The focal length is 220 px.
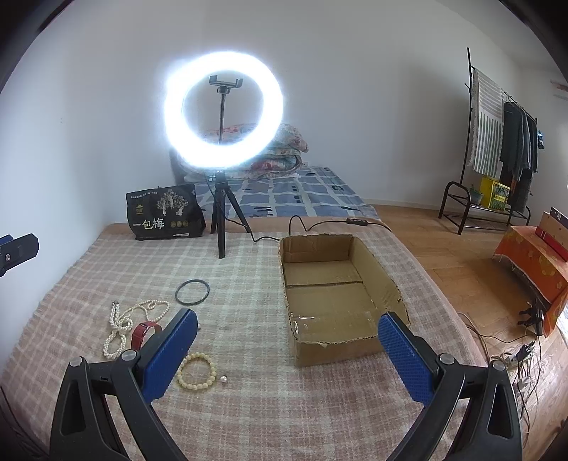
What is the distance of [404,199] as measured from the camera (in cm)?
181.0

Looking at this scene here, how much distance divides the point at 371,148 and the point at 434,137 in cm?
69.0

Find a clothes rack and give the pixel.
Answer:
(469,118)

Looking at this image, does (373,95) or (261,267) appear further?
(373,95)

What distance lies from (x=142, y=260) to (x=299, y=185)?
2.741 feet

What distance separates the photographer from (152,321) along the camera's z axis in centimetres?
31.4

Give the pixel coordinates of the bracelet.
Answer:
(196, 371)

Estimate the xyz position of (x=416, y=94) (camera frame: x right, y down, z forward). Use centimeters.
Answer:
(112.7, -131.1, 128.5)

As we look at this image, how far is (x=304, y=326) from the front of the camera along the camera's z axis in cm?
32.4

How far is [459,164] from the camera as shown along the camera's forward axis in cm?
157.6

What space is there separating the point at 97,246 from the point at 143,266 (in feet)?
0.886

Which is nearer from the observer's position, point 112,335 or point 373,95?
point 112,335

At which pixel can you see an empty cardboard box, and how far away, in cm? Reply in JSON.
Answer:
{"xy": [330, 291], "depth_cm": 39.4}

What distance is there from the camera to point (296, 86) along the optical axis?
1.317m

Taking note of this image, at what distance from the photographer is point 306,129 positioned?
150.0 centimetres

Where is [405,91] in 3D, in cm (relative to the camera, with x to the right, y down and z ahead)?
(100.4, -130.3, 128.5)

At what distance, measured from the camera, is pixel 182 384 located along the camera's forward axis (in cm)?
22.6

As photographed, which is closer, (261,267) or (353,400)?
(353,400)

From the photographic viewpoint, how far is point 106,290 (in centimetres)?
36.0

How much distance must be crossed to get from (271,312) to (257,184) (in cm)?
88.7
